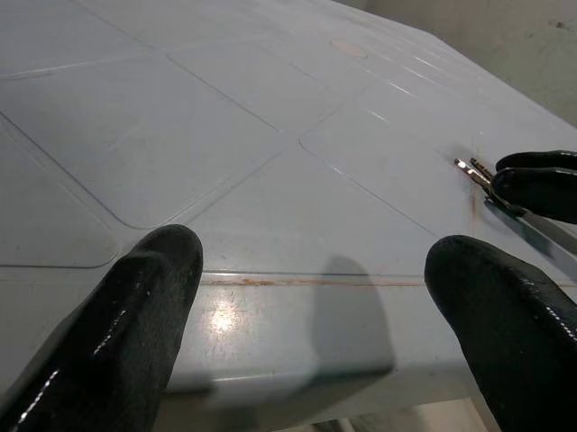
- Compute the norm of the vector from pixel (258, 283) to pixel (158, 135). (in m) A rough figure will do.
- 0.09 m
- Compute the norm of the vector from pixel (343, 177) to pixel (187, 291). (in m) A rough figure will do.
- 0.12 m
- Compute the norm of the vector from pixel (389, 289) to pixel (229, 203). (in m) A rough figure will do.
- 0.07 m
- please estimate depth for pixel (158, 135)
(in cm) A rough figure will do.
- 16 cm
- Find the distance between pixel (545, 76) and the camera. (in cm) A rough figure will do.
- 87 cm
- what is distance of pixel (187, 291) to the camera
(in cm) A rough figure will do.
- 9 cm
